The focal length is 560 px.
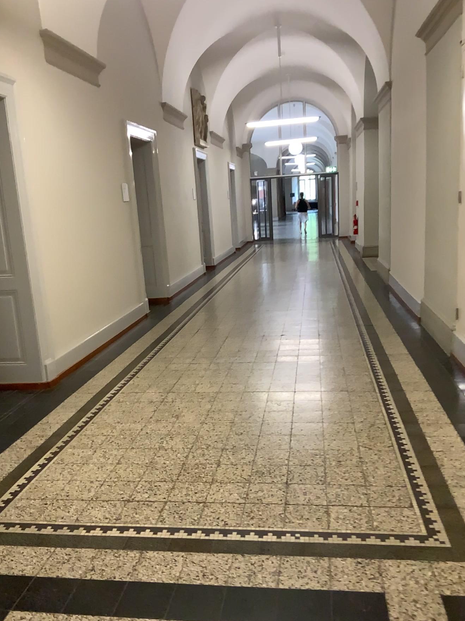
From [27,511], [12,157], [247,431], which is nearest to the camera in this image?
[27,511]

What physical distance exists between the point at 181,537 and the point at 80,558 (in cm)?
44

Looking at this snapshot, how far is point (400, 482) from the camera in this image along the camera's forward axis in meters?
2.88

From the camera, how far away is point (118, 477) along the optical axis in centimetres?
311

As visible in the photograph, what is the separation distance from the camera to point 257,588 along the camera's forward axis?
7.07 feet

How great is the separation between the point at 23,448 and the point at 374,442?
7.20 feet

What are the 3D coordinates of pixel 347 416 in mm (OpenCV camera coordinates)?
(774, 710, 3768)

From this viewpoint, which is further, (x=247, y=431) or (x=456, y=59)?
(x=456, y=59)

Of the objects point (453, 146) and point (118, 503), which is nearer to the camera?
point (118, 503)

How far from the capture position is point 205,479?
302cm

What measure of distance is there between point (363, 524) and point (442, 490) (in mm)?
515

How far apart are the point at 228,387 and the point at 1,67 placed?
3094mm

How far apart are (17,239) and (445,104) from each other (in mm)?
3759

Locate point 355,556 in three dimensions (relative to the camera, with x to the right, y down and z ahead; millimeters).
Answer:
(509, 1015, 2311)

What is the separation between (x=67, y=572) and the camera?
231 centimetres

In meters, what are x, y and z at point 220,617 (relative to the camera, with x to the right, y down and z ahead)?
(-0.04, 1.10, 2.01)

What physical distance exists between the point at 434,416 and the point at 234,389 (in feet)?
4.98

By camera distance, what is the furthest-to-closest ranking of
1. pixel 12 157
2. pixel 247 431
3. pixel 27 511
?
1. pixel 12 157
2. pixel 247 431
3. pixel 27 511

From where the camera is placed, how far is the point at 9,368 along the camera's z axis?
188 inches

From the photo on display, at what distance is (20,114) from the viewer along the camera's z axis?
4.58 m

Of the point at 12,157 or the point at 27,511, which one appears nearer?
the point at 27,511

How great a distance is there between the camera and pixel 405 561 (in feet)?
7.42

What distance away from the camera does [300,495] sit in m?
2.81
